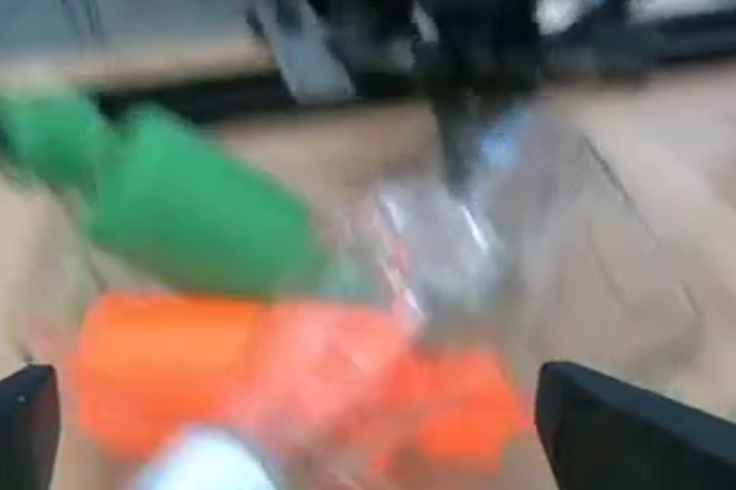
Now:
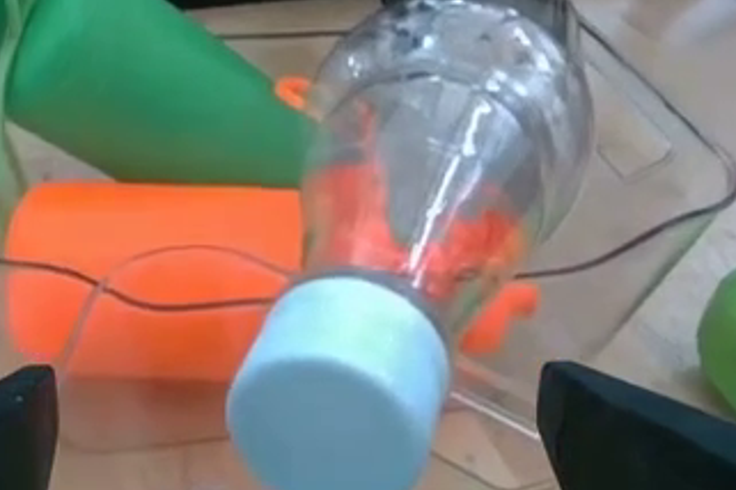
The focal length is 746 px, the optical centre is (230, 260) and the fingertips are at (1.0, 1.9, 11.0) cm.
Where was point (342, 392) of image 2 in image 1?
out of view
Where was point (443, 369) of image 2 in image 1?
out of view
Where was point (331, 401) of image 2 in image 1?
out of view
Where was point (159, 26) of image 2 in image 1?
[213, 183]
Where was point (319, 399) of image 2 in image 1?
out of view
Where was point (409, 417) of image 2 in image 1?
out of view
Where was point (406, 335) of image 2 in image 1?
out of view
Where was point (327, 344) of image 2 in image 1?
out of view
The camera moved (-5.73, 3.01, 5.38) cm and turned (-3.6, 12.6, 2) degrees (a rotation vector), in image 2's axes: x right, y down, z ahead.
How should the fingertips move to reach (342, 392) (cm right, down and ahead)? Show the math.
In image 1: out of view, so can't triangulate
Estimated depth ~ 10.4 cm
Right of the camera = (x - centre x) * depth / focal length = (342 - 230) * 10.4 / 746 = 1.6 cm
Down from the camera = (y - centre y) * depth / focal length = (392 - 260) * 10.4 / 746 = 1.8 cm
Offset = (right, down, depth) - fingertips = (1.6, 1.8, 10.4) - (1.0, 1.9, 11.0) = (0.6, -0.1, -0.6) cm
Is that point where the fingertips would close? yes
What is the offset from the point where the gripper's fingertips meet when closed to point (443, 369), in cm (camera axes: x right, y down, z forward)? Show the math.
In image 1: out of view, so can't triangulate
Estimated depth ~ 11.5 cm
Right of the camera = (x - centre x) * depth / focal length = (443 - 230) * 11.5 / 746 = 3.3 cm
Down from the camera = (y - centre y) * depth / focal length = (369 - 260) * 11.5 / 746 = 1.7 cm
Offset = (right, down, depth) - fingertips = (3.3, 1.7, 11.5) - (1.0, 1.9, 11.0) = (2.3, -0.2, 0.5) cm
Is that point where the fingertips would close? maybe
